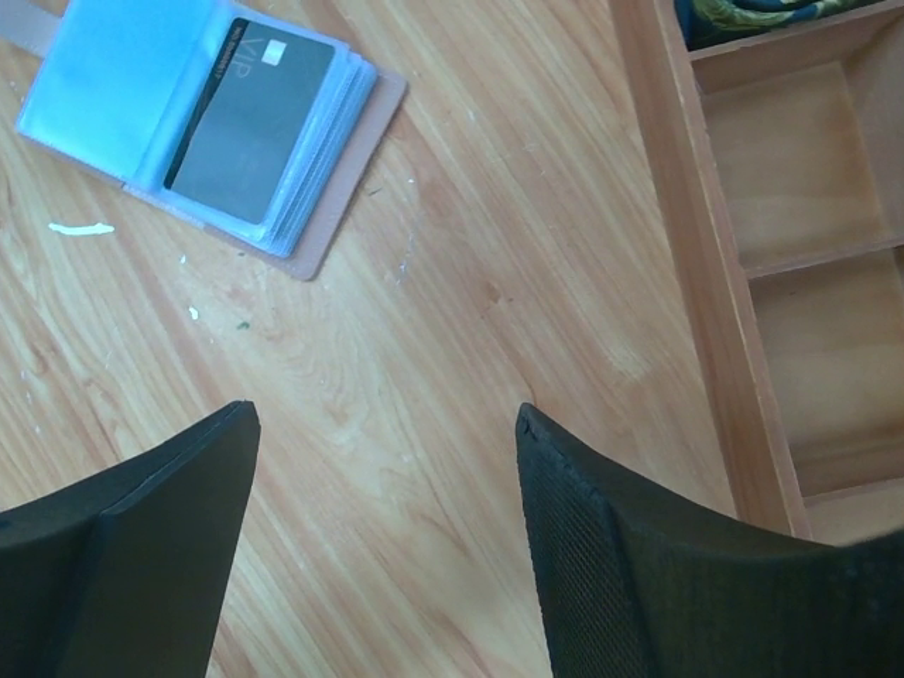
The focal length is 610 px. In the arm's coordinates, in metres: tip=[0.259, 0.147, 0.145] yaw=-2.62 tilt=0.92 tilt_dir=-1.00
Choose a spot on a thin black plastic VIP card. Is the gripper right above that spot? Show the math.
Thin black plastic VIP card: at (270, 69)
Spot straight below the gripper: (410, 393)
Gap right in the picture ~ -0.061 m
Gap up in the picture ~ 0.143 m
Picture right, in the arm's axes = (cos(yaw), sin(yaw)) = (cos(-2.62), sin(-2.62)) = (-0.867, -0.498)
Picture up, in the arm's axes = (-sin(yaw), cos(yaw)) = (0.498, -0.867)
Move = gap right * picture right + gap up * picture up = -0.061 * (-0.867, -0.498) + 0.143 * (0.498, -0.867) = (0.124, -0.094) m
New position = tip + move = (0.259, 0.147) + (0.124, -0.094) = (0.383, 0.053) m
Distance to move = sqrt(0.124**2 + (-0.094)**2) = 0.156 m
Lined up (within 0.02 m)? 0.156 >= 0.02, so no
